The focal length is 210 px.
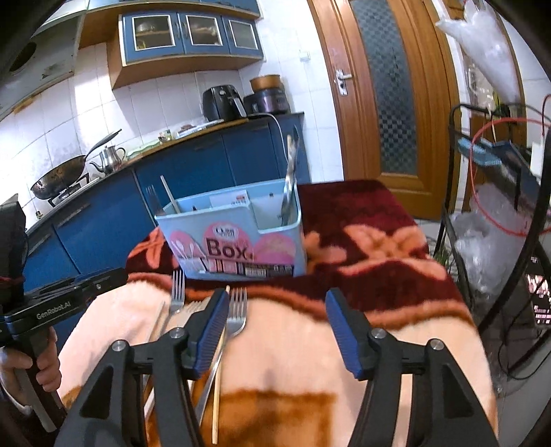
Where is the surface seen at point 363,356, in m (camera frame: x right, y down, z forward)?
(0.033, 0.044, 0.066)

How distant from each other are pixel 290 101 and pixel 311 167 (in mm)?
566

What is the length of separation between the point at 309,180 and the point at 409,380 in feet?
5.433

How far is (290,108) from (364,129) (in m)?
0.612

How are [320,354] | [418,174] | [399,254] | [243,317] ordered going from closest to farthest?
[320,354]
[243,317]
[399,254]
[418,174]

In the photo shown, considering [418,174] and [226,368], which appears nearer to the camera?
[226,368]

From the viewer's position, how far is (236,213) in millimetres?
221

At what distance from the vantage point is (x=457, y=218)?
0.339 meters

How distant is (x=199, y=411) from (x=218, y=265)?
0.596 ft

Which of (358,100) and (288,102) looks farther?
(288,102)

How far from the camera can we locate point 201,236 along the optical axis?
247 millimetres

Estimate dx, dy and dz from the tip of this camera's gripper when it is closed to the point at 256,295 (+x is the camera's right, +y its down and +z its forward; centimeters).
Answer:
(-2.4, 3.1, 11.4)

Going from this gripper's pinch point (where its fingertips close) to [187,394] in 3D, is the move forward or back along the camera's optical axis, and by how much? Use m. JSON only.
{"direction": "back", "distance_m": 0.081}

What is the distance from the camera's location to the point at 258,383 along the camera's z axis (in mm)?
152

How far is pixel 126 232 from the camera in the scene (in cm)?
65.9

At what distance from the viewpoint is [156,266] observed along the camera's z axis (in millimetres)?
359

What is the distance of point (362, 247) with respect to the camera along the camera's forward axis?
0.286m

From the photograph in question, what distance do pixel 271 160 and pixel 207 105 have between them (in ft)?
1.860

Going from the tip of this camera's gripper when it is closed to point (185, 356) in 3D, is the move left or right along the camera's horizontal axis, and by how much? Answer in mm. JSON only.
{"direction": "left", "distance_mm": 36}

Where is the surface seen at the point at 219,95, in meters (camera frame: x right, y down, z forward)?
(-0.340, -0.871, 1.029)

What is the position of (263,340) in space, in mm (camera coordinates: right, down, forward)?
(-12, 99, 190)

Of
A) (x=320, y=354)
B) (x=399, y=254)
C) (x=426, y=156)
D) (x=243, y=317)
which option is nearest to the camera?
(x=320, y=354)

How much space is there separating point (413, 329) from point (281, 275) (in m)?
0.171

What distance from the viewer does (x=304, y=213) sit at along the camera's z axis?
39.3 centimetres

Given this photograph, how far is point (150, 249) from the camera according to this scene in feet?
1.308

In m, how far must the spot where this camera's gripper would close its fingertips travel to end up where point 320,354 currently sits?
0.085

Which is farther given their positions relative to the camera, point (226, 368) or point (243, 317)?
point (243, 317)
